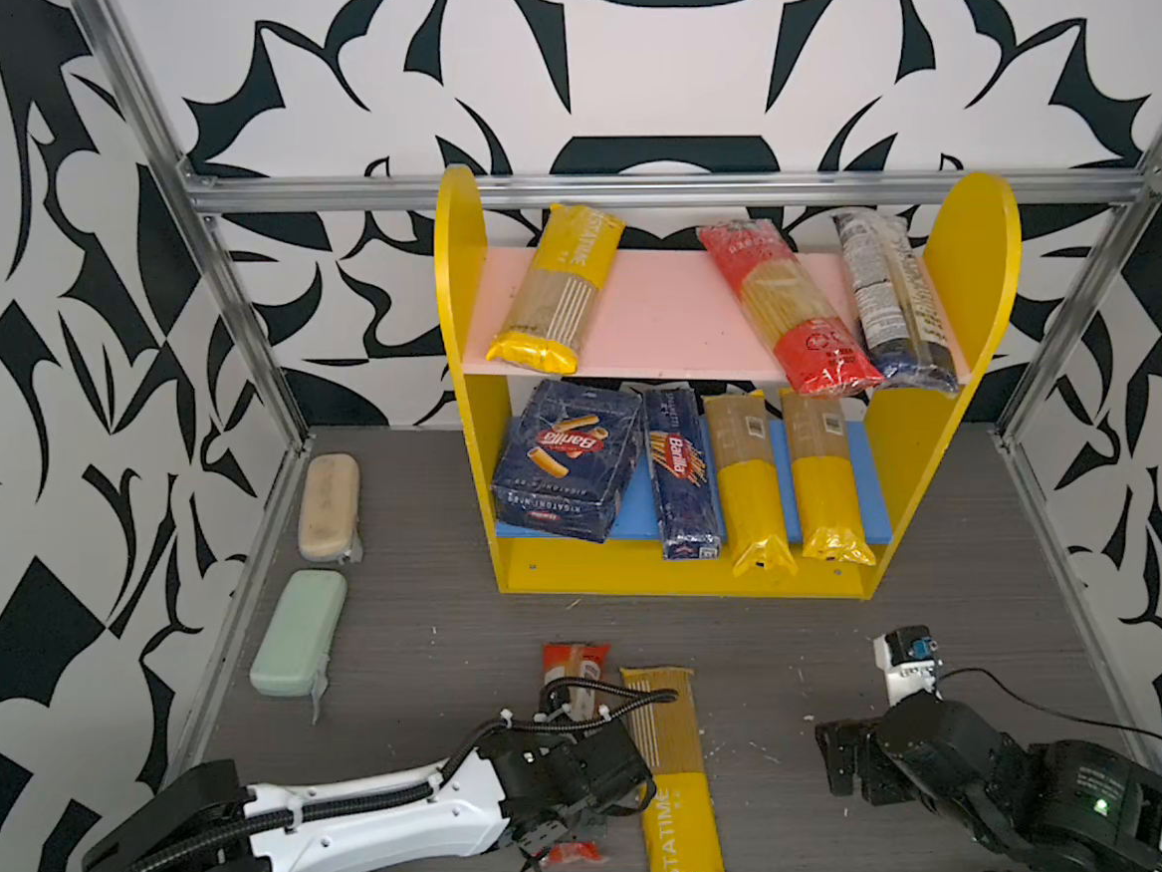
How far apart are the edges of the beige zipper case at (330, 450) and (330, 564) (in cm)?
18.1
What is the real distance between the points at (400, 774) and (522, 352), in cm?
37.5
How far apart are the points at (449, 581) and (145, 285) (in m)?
0.506
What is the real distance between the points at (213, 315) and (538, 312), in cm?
60.4
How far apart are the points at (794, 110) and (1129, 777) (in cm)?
76.7
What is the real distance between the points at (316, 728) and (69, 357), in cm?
48.5
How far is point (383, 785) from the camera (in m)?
0.506
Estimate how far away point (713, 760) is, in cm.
88.9
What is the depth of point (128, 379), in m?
0.869
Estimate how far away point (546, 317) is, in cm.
71.7
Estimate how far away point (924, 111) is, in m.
0.888
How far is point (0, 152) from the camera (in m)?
0.706
